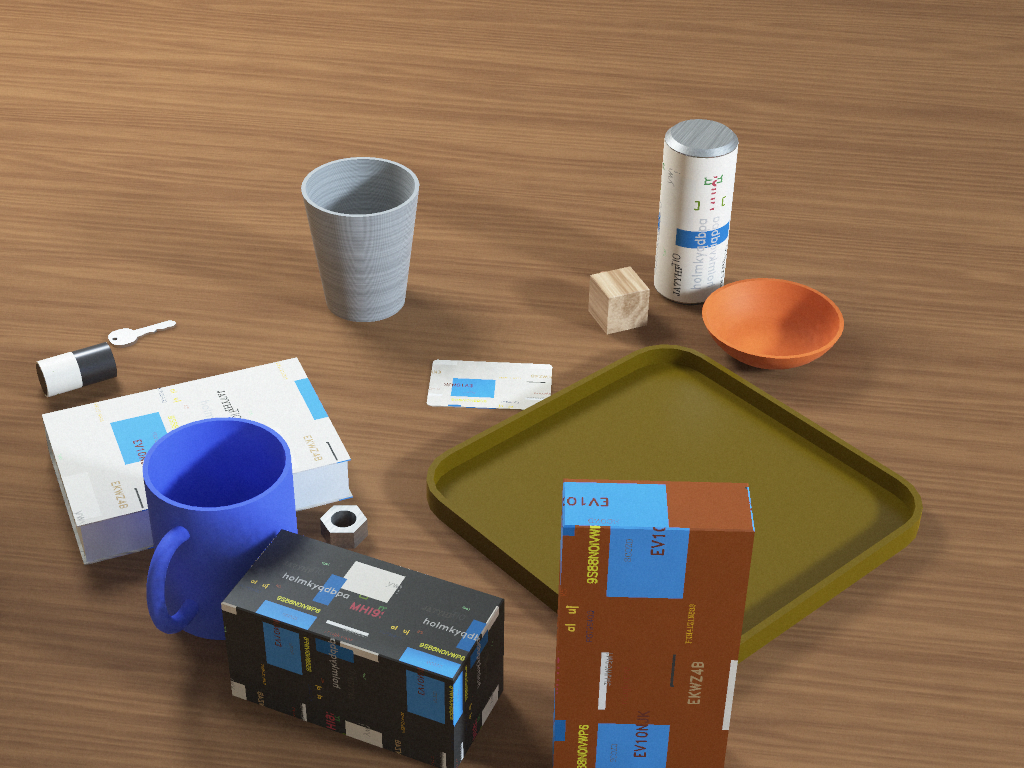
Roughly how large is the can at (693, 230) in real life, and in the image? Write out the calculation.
Real size ≈ 13.9 cm
Opposite edges: (688, 304), (702, 119)
Apparent size = √((702 − 688)² + (304 − 119)²) = 186 px
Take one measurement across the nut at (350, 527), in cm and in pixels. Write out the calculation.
Real size ≈ 2.9 cm
Opposite edges: (321, 527), (367, 527)
Apparent size = 367 − 321 = 46 px
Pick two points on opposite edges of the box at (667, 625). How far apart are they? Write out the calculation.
Real size ≈ 9.2 cm
Opposite edges: (557, 621), (741, 629)
Apparent size = √((741 − 557)² + (629 − 621)²) = 184 px
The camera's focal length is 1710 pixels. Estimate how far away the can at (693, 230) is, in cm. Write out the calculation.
Depth = focal length × real size / apparent size = 1710 × 13.9 / 186 = 127.8 cm
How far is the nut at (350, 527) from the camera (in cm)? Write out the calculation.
Depth = focal length × real size / apparent size = 1710 × 2.9 / 46 = 107.8 cm
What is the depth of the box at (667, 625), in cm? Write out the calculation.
Depth = focal length × real size / apparent size = 1710 × 9.2 / 184 = 85.5 cm
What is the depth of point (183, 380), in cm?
120.9
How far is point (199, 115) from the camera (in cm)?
152.4
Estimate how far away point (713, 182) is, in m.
1.23
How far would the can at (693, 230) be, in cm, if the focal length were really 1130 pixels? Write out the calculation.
Depth = focal length × real size / apparent size = 1130 × 13.9 / 186 = 84.4 cm
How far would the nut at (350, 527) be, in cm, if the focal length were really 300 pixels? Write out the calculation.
Depth = focal length × real size / apparent size = 300 × 2.9 / 46 = 18.9 cm
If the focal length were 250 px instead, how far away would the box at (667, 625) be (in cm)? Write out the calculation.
Depth = focal length × real size / apparent size = 250 × 9.2 / 184 = 12.5 cm
